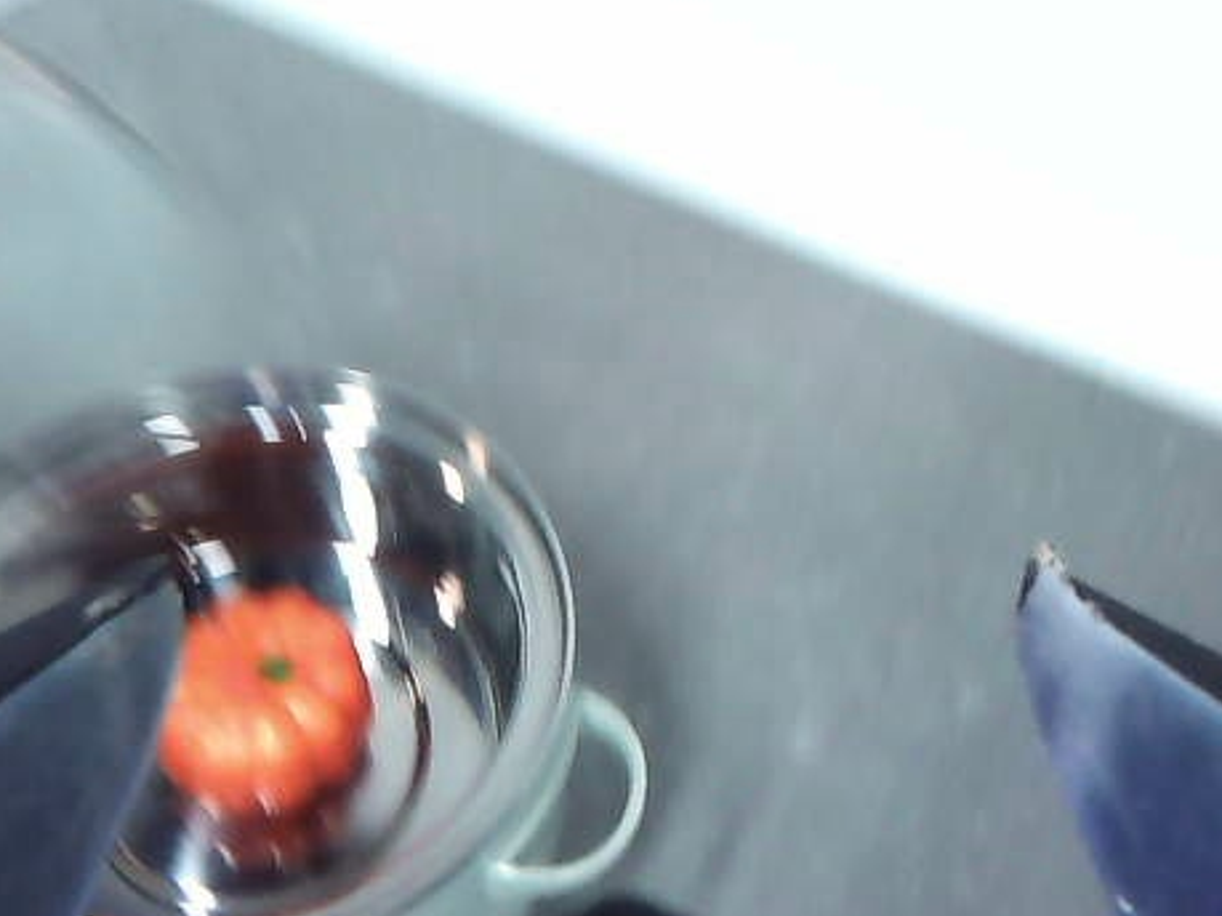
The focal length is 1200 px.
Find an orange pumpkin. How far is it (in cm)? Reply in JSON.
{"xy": [270, 714], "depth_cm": 43.7}
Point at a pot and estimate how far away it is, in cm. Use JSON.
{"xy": [541, 853], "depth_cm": 40.9}
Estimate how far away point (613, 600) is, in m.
0.608
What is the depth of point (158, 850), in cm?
46.9
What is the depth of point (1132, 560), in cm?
66.3
